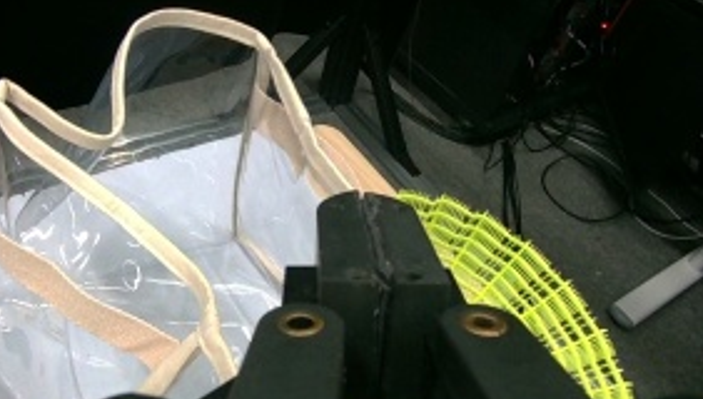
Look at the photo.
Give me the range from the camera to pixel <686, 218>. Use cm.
166
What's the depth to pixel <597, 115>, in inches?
75
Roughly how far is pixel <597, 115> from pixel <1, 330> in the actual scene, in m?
1.91
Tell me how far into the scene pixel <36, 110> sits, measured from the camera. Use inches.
10
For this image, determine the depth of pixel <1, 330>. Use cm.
36
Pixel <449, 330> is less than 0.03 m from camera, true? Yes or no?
no
